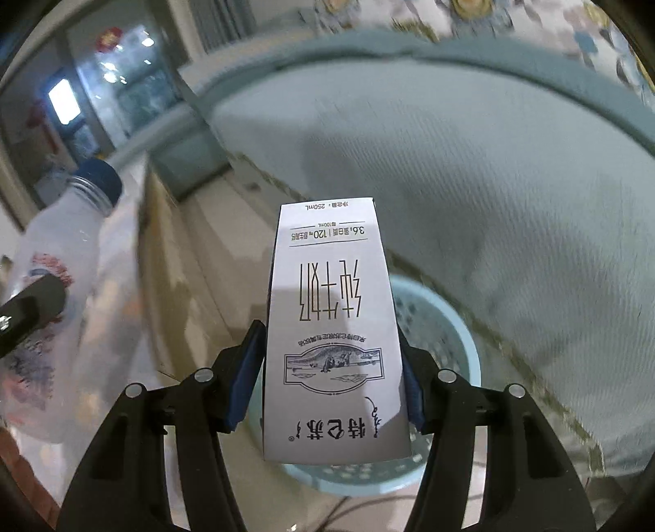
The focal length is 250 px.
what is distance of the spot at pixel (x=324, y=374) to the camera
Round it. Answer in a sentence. The camera sees the spot at pixel (x=324, y=374) at a depth of 0.09m.
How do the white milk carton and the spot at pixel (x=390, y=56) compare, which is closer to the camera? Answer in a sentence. For the white milk carton versus the spot at pixel (x=390, y=56), closer to the camera is the white milk carton.
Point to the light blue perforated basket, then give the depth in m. (x=446, y=323), 0.29m
